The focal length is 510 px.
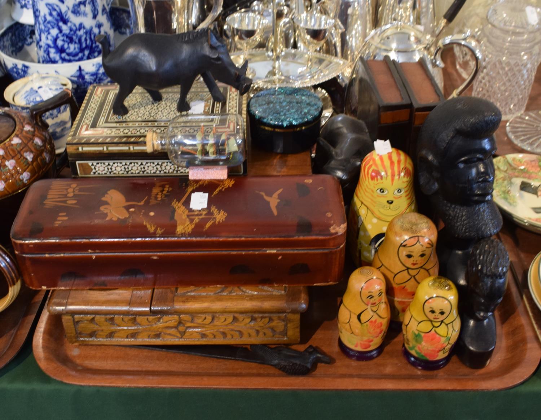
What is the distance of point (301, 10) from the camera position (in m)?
1.08

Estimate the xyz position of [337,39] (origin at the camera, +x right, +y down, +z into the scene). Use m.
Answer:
(0.14, -0.35, 1.07)

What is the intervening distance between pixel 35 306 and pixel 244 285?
0.30 meters

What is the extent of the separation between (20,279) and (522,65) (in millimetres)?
925

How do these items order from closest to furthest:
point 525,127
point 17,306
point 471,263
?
point 471,263 < point 17,306 < point 525,127

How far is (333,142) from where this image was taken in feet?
2.43

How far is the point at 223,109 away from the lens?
75cm

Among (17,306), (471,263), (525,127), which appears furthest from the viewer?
(525,127)

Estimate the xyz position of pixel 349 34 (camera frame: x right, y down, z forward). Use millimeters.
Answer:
(168, -373, 1089)

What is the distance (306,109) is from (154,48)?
0.78 ft

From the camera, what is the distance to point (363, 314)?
1.92 feet

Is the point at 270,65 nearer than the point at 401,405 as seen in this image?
No

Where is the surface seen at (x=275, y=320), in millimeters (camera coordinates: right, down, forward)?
(6, 139, 643)

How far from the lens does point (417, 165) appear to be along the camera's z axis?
639 millimetres

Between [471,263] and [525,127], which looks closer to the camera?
[471,263]

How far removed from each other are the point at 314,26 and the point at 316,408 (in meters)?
0.67

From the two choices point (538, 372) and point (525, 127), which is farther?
point (525, 127)

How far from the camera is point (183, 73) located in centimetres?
68

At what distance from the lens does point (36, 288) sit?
0.64 metres

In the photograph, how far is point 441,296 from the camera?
0.55 metres

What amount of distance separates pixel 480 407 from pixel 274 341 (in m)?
0.26

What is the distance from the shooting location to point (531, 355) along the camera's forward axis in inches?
24.8

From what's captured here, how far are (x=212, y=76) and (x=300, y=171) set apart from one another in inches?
7.1
